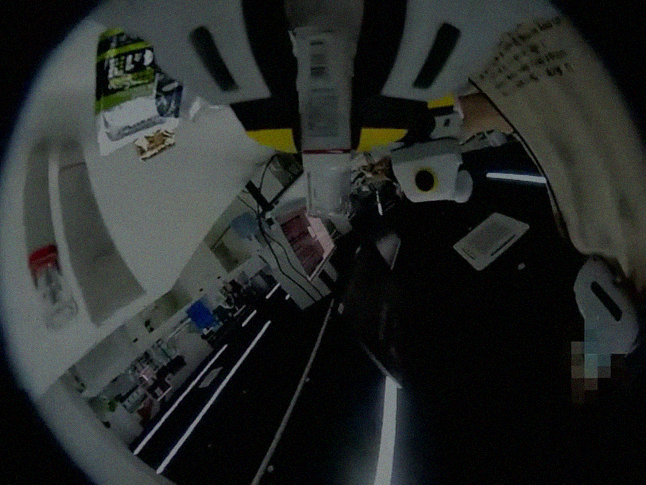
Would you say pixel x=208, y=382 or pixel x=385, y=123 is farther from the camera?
pixel x=208, y=382
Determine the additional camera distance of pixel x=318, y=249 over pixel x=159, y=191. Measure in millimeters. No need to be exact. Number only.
482
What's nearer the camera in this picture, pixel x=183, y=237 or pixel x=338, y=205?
pixel x=338, y=205
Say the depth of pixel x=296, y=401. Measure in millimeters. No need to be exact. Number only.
2360
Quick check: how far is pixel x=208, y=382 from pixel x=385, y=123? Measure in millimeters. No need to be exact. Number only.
6270
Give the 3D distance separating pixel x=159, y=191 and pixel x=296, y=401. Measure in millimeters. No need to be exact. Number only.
3104
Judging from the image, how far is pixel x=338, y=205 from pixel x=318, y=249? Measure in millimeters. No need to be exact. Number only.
658
